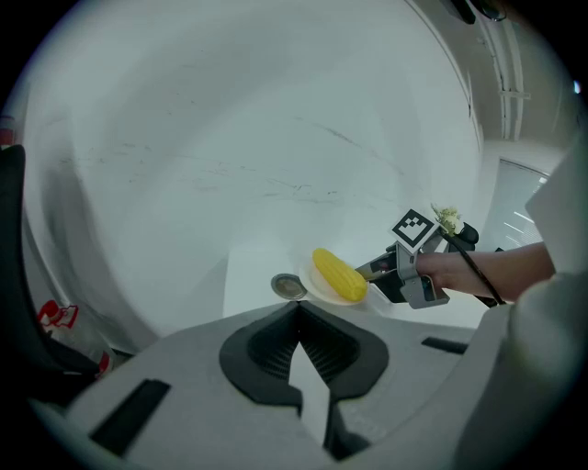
[request] whether point column 384, row 126 is farther from the viewer than point column 408, row 159
[reply] No
[request] whether point column 401, row 309 is farther from the viewer than point column 411, row 205
[reply] No
[request] whether point column 356, row 183 is farther from the viewer than point column 240, row 203
[reply] Yes
[request] Please tell me the depth of point column 251, row 132 as seen from the camera. No need to be exact.
[reply] 0.22 meters
[request] How far apart are point column 240, row 203 and point column 384, row 126 in real space, point to point? No need to be exact.
[reply] 0.43 meters
[request] I want to know how far point column 408, row 159 is from point column 251, row 132. No need to be exact.
[reply] 0.49 meters
